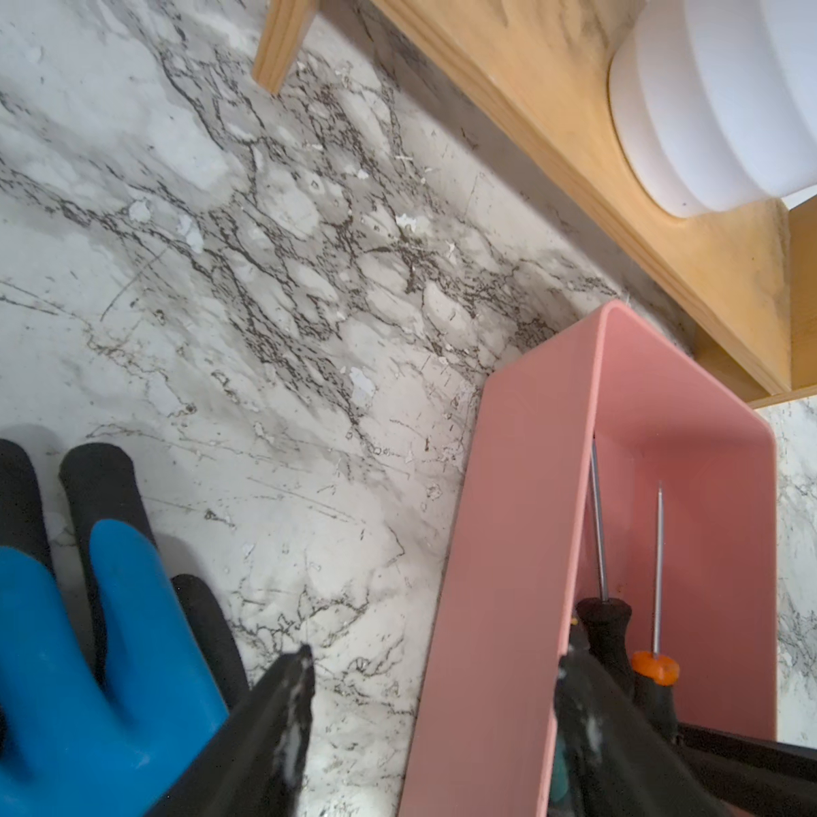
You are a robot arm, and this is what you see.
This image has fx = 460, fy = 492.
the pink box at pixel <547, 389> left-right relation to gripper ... right
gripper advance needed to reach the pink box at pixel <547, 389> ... 5 inches
